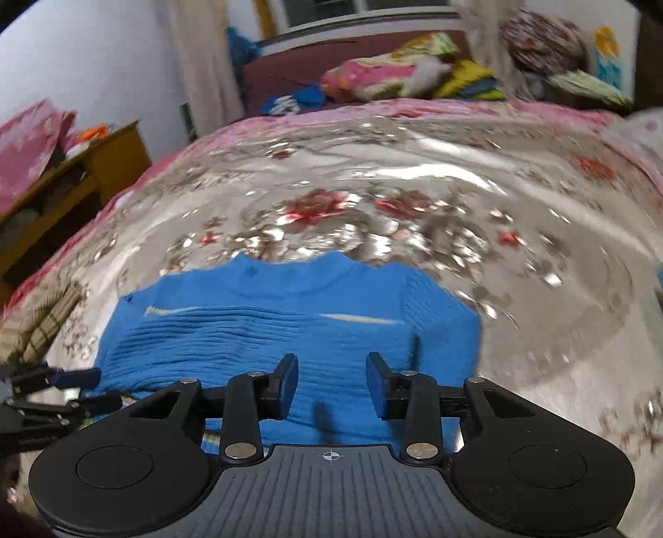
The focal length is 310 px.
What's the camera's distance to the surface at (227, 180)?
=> 0.587 m
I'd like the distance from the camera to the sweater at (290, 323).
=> 0.237 m
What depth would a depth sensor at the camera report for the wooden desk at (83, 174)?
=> 0.986 m
